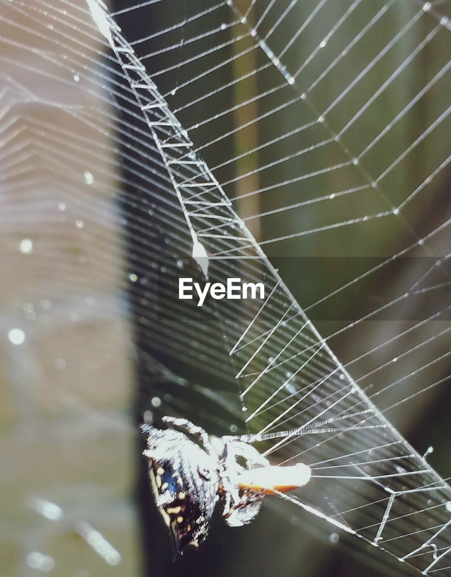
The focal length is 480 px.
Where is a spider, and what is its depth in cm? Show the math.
Position in the image: (210, 479)
Edges: (149, 472), (304, 484)
Size in pixels = √((304 − 149)² + (484 − 472)²) = 155 px
Physical size ≈ 1.2 cm
Distance = focal length × physical size ÷ size in pixels = 480 × 1.2 ÷ 155 = 3.7 cm
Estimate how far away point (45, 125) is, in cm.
3.6
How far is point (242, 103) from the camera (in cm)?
3.3
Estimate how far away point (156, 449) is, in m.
0.038
